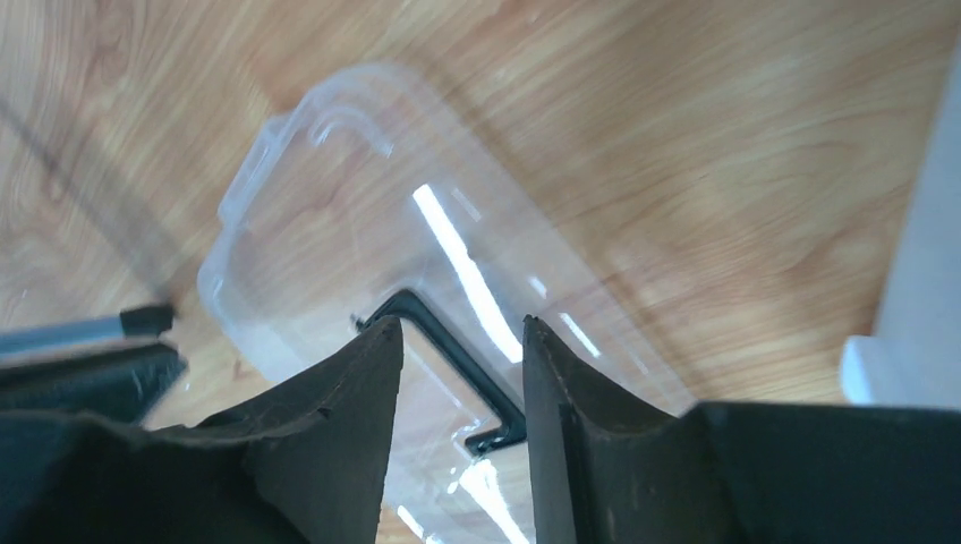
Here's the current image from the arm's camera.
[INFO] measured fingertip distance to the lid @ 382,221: 7.1 cm.
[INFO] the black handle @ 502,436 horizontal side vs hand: Right.
